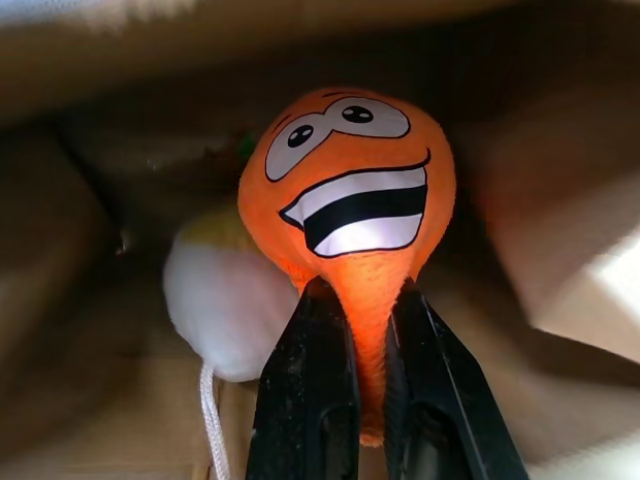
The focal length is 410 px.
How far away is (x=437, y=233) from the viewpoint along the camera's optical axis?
0.087 metres

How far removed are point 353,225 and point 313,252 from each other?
1.0 cm

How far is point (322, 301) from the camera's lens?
0.256 ft

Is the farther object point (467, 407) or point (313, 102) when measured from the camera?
point (313, 102)

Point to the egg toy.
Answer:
(224, 298)

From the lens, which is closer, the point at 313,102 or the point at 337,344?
the point at 337,344

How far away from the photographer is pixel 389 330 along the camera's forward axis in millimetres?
73

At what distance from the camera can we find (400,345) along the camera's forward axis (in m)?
0.068

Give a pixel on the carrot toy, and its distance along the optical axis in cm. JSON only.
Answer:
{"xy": [353, 205], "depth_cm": 8.2}

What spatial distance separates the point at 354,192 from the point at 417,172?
0.62 inches

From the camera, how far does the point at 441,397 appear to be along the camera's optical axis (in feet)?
0.201

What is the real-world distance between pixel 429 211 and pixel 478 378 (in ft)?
0.114

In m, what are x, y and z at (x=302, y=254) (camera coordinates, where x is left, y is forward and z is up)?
(0.004, 0.086, -0.003)

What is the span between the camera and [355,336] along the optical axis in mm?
74

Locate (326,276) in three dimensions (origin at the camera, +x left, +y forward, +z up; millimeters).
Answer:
(-1, 82, -7)

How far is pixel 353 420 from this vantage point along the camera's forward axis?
6.1 cm

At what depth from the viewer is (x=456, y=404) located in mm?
61
